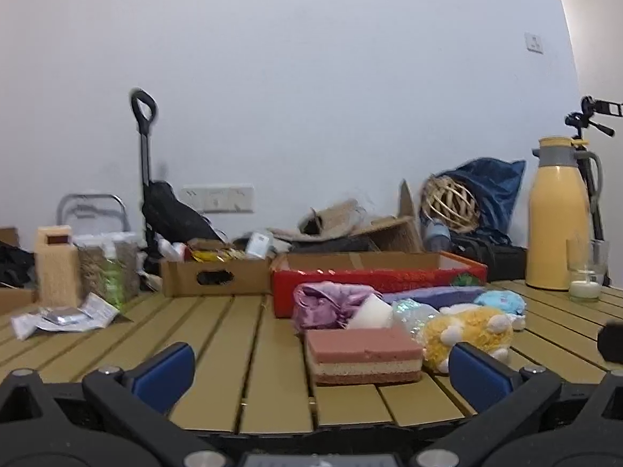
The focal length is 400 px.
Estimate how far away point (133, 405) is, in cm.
7.5
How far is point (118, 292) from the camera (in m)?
0.637
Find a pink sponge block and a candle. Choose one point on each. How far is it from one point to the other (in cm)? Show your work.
Pink sponge block: at (376, 355), depth ≈ 33.6 cm
Candle: at (581, 288), depth ≈ 58.6 cm
Offset in the image plane ≈ 40.2 cm
Depth offset = 58.6 - 33.6 = 25.0 cm
Straight-line distance = sqrt(offset in the image plane^2 + depth offset^2) = sqrt(40.2^2 + 25.0^2) = 47.3 cm
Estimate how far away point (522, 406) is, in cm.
7.4
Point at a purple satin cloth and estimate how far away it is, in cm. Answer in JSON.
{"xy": [323, 305], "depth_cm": 46.2}
